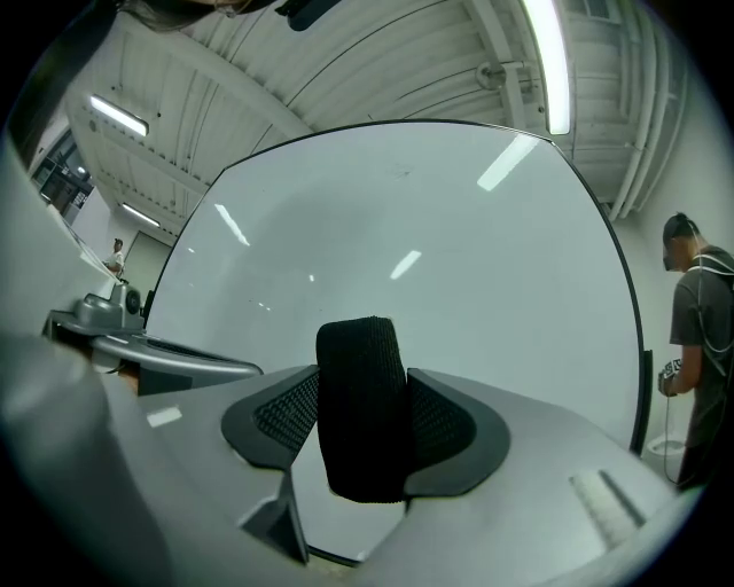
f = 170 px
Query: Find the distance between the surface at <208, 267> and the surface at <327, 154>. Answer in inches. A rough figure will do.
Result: 14
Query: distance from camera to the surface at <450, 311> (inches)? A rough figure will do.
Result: 7
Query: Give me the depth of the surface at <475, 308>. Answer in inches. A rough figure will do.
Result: 7
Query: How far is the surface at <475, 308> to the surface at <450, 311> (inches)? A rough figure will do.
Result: 1
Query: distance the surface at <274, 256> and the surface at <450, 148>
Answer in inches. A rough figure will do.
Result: 15
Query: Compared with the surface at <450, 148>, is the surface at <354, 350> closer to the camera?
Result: yep
